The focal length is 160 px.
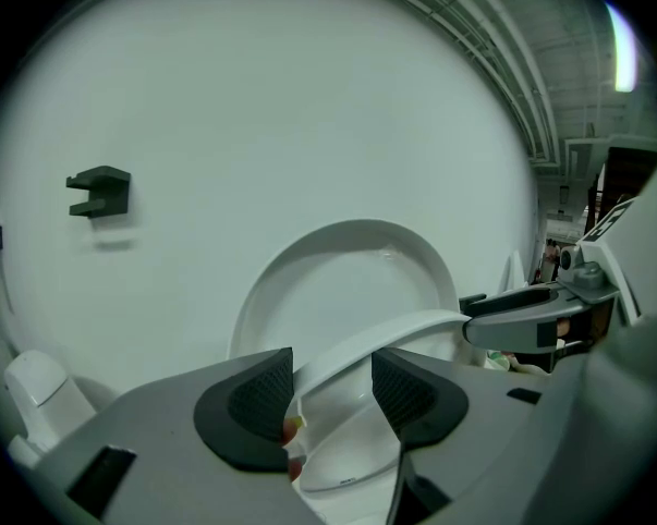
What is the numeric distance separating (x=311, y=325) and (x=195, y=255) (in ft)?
0.87

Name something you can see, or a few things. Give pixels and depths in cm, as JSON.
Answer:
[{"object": "lid", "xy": [345, 276], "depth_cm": 20.7}]

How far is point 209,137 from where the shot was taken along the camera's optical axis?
279 mm

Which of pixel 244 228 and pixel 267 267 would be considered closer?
pixel 267 267

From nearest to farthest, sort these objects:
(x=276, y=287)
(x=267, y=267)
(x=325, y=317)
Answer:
(x=267, y=267), (x=276, y=287), (x=325, y=317)

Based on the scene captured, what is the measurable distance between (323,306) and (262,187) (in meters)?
0.26

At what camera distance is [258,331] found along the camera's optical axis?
17.0cm

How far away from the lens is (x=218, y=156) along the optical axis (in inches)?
11.42

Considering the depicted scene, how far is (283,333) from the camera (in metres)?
0.18

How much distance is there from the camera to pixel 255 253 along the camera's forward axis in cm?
29.7

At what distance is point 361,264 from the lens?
21.2 cm

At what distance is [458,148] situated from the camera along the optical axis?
47.1cm

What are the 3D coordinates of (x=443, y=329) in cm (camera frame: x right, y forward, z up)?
(9.9, 11.7, -5.8)

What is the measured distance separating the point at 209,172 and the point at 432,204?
536 mm

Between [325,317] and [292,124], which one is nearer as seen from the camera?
[325,317]

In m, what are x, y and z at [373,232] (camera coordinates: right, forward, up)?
(0.055, 0.198, 0.038)

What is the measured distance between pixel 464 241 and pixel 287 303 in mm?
525

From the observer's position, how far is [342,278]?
205 millimetres
